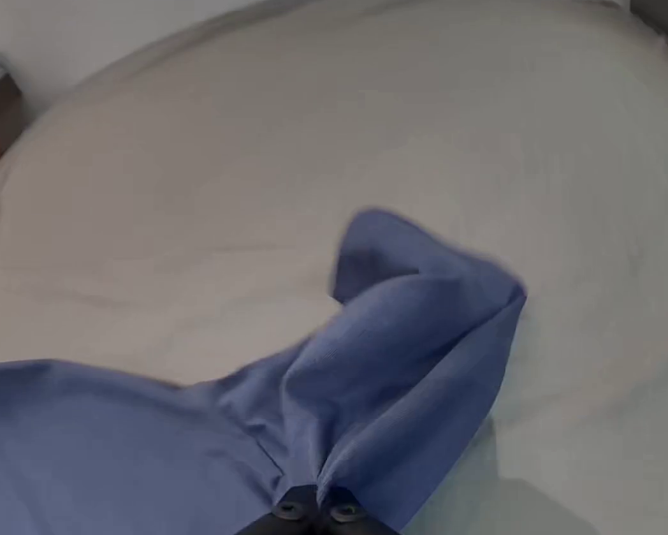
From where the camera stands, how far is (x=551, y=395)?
5.90 inches

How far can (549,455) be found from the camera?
0.132m

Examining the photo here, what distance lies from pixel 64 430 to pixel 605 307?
342mm

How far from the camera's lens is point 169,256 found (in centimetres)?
27.2

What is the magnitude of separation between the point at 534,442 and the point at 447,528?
57mm

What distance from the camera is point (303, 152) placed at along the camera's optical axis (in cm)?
32.2

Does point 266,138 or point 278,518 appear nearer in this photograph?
point 278,518

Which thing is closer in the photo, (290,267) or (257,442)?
(257,442)

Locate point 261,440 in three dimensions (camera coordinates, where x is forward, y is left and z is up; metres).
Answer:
(0.152, 0.034, -0.079)

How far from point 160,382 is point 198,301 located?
0.203ft

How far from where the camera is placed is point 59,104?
118.8 centimetres

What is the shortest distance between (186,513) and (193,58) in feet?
2.944

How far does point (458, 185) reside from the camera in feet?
0.833

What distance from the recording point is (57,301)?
280 millimetres

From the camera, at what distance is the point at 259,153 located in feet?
1.113

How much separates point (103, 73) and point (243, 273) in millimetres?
1437

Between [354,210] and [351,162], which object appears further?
[351,162]

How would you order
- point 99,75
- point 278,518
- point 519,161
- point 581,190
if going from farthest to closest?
point 99,75 → point 519,161 → point 581,190 → point 278,518

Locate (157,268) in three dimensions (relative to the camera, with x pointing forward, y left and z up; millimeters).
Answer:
(267, 139, 4)

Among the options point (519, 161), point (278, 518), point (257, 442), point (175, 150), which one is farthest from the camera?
point (175, 150)

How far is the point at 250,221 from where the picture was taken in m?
0.274

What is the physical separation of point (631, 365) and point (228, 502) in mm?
220

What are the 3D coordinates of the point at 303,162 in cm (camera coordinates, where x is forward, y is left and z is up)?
(31.0, 2.5, 9.2)
